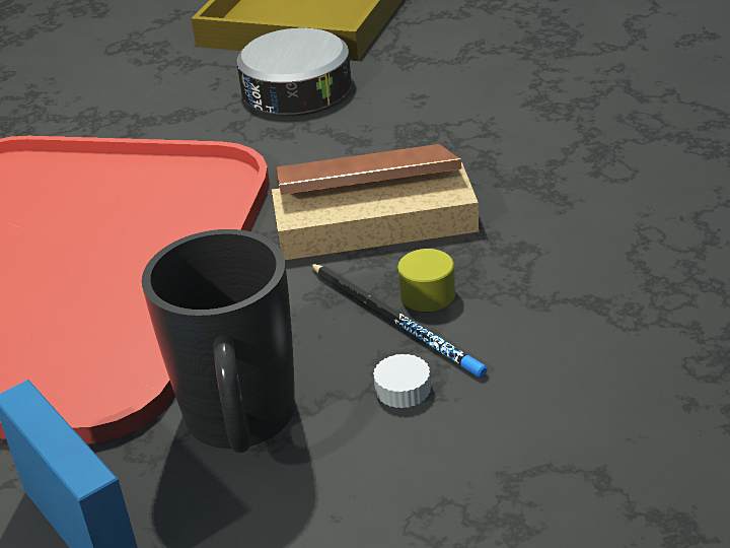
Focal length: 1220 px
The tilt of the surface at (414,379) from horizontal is 0 degrees.
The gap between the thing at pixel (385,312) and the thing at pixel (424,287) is 1.0 cm.
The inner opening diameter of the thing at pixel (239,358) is 6.2 cm.
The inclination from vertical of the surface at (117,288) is 90 degrees.
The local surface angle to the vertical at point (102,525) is 0 degrees.
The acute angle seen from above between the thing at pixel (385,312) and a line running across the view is 48 degrees.
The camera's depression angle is 37 degrees.
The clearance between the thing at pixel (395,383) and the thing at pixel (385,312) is 1.8 cm.
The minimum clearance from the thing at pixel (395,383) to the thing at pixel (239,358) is 4.3 cm.
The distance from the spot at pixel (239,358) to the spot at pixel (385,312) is 13.5 cm.
